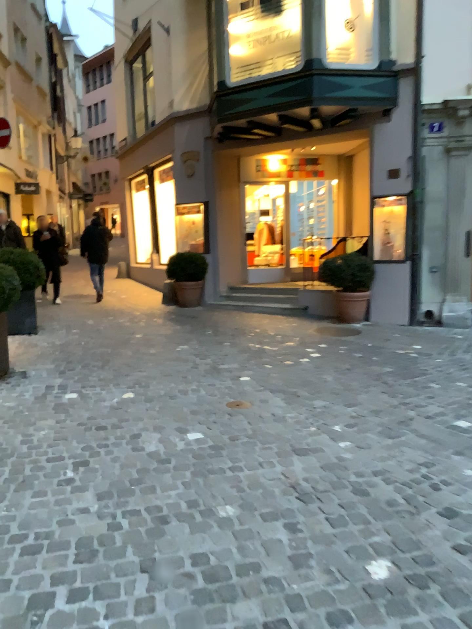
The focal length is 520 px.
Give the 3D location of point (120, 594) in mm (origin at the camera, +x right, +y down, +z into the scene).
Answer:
(-416, 1042, 1903)

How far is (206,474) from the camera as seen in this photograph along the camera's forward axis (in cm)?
286

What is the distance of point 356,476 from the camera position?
9.29 feet

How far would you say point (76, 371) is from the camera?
16.4 ft

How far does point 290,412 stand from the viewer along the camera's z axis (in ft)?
12.7

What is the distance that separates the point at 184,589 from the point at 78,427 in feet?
6.07

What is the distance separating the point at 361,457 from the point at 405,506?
0.57m

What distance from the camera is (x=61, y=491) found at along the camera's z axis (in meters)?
2.66

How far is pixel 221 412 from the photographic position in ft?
12.7

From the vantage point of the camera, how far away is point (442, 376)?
479 cm

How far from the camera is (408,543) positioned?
7.29 feet

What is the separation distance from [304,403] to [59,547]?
2.33m

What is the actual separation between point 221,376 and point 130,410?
1.19 metres

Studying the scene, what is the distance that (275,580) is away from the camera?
198 cm

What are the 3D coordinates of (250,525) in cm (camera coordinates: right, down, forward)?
(7, 98, 235)

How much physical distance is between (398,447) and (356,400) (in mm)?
947

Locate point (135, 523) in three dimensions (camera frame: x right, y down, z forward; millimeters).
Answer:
(-451, 975, 2369)
